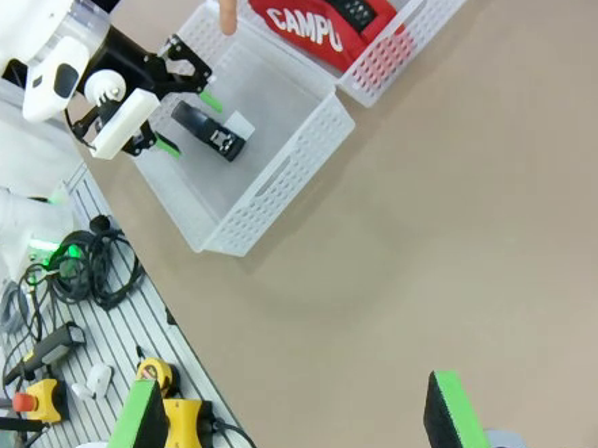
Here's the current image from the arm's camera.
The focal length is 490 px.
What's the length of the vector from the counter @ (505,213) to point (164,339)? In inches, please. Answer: 22
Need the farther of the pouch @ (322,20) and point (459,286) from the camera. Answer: pouch @ (322,20)
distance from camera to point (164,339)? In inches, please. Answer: 30
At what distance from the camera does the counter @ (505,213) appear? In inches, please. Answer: 16
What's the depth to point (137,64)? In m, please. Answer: 0.45
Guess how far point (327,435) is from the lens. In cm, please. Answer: 43
